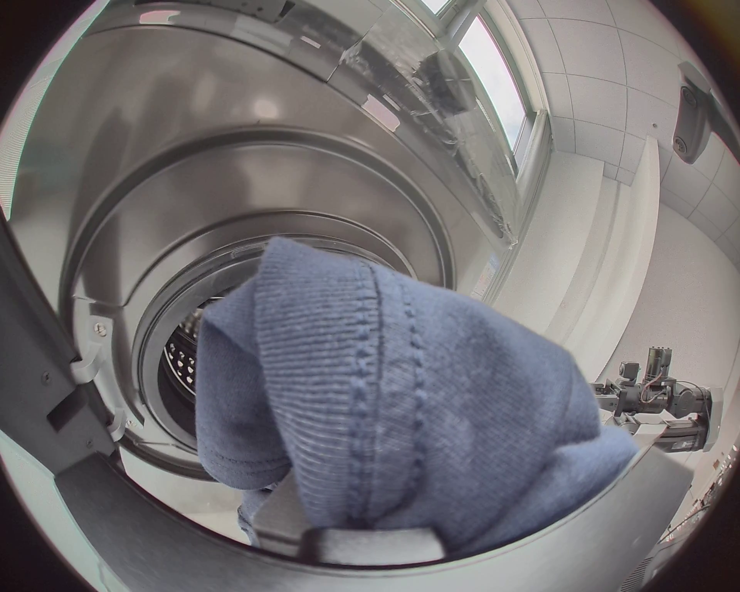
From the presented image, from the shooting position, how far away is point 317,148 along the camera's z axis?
104 millimetres

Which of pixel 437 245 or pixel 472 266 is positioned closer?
pixel 437 245

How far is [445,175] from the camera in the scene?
0.159 m

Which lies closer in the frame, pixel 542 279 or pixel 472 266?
pixel 472 266

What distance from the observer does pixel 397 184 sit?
5.75 inches

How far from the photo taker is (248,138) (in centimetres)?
8.2

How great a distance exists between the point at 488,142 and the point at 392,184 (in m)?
0.153

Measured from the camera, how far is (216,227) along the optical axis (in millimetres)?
98

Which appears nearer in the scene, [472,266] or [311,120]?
[311,120]

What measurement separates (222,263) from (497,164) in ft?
1.004

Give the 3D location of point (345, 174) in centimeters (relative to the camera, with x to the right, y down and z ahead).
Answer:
(-1.7, -8.3, 12.3)

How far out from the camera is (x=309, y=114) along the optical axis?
0.293ft

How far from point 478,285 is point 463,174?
0.199 metres

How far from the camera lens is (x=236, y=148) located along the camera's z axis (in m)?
0.081

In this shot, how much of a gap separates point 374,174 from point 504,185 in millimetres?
215

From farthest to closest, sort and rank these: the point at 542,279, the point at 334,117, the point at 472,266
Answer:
1. the point at 542,279
2. the point at 472,266
3. the point at 334,117

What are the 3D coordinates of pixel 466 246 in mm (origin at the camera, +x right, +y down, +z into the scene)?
(121, -63, 234)

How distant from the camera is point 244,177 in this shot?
3.65 inches

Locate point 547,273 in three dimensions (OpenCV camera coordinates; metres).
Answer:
(1.999, -0.258, 1.795)

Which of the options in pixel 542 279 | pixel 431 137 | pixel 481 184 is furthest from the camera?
pixel 542 279

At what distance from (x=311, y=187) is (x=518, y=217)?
1.153ft

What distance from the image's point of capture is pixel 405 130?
120 mm

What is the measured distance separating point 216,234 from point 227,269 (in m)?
0.023
